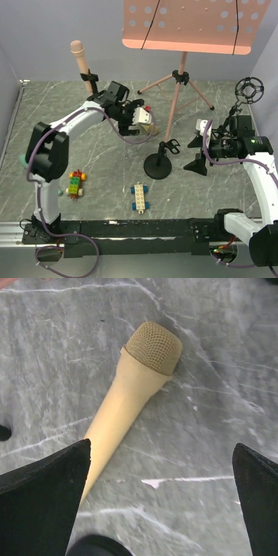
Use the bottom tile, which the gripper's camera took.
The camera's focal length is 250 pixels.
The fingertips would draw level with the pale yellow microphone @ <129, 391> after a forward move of 7.1 centimetres.
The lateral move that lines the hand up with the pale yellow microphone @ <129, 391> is 3.0 centimetres left.
